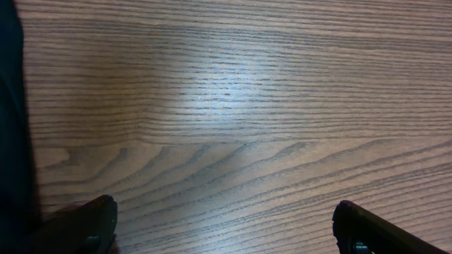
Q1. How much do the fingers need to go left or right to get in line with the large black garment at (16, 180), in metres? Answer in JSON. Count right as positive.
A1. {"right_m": -0.135}

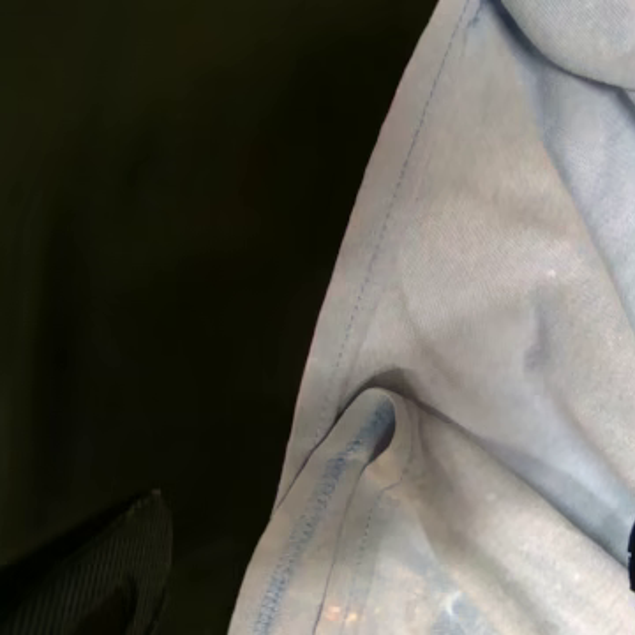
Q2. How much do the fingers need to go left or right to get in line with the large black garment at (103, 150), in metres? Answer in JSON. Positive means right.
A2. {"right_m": -0.089}

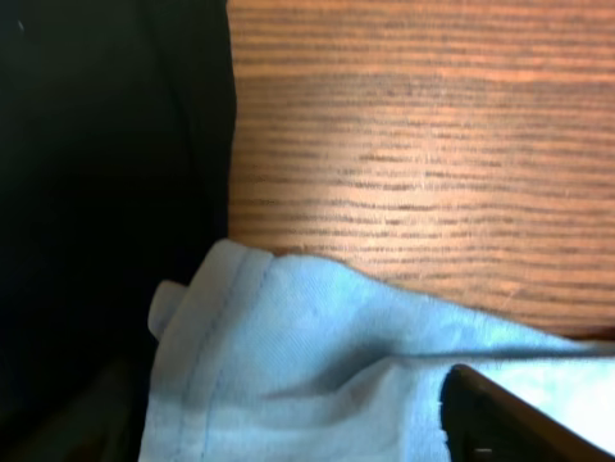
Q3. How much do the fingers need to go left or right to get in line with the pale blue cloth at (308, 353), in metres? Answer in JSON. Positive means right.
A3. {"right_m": 0.006}

